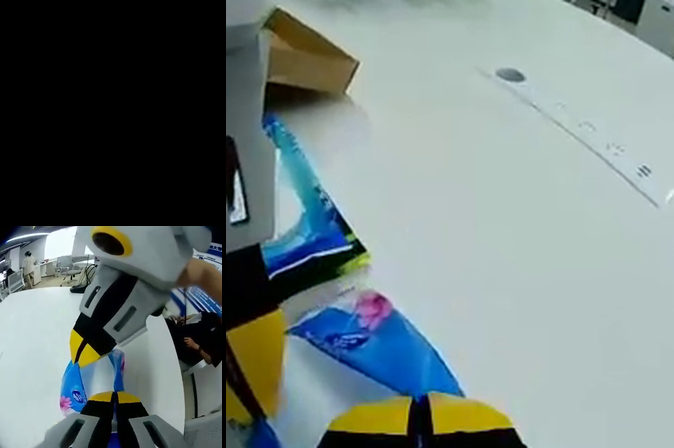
Q1. How much distance separates the camera from the brown cardboard shoe box near <304, 54>? Measure in millimetres.
A1. 276

Q2. depth of the table near <604, 329>
Measure in millimetres.
A2. 220

Q3. Is the spot at pixel <648, 131> or the spot at pixel <404, 383> the nearer one?
A3. spot at pixel <404, 383>

